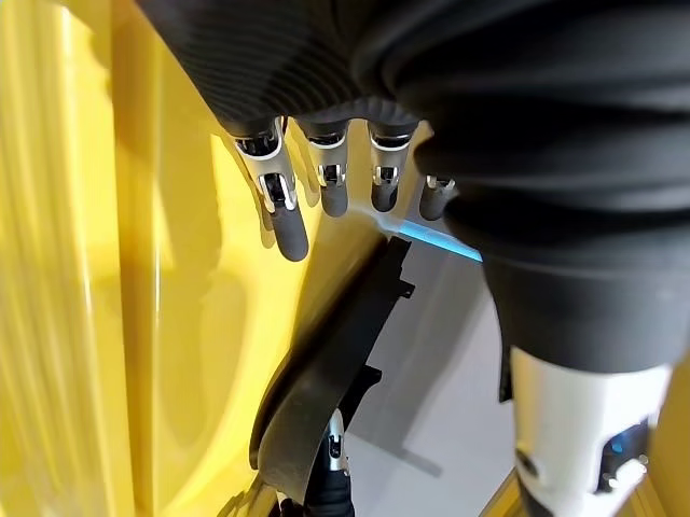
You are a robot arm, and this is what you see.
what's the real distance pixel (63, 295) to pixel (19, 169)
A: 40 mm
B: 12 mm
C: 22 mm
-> A: 40 mm
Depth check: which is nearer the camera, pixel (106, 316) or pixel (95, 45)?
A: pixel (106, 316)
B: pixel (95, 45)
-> B: pixel (95, 45)
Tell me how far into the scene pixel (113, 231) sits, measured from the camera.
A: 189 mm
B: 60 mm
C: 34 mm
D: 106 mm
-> D: 106 mm
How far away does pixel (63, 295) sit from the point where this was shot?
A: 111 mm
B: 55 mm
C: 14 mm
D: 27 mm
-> A: 111 mm
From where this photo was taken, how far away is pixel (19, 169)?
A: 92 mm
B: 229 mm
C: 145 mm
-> A: 92 mm
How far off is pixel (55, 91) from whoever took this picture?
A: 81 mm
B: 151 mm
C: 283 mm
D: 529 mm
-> A: 81 mm
